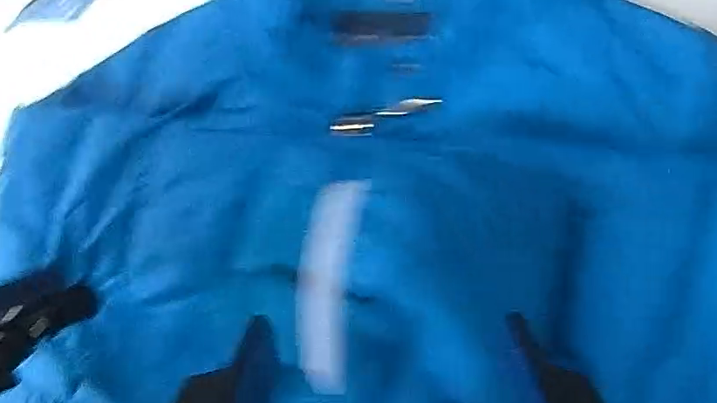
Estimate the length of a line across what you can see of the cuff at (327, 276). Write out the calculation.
Actual span ≈ 9.1 cm
Opposite edges: (314, 390), (338, 182)
Span in the image = √((338 - 314)² + (390 - 182)²) = 209 px
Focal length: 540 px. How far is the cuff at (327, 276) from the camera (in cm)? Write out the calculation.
Depth = focal length · actual span / span in the image = 540 · 9.1 / 209 = 23.5 cm
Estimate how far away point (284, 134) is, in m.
0.280
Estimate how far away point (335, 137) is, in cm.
26.8
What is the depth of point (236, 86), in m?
0.307
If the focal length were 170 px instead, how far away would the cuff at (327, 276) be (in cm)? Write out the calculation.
Depth = focal length · actual span / span in the image = 170 · 9.1 / 209 = 7.4 cm
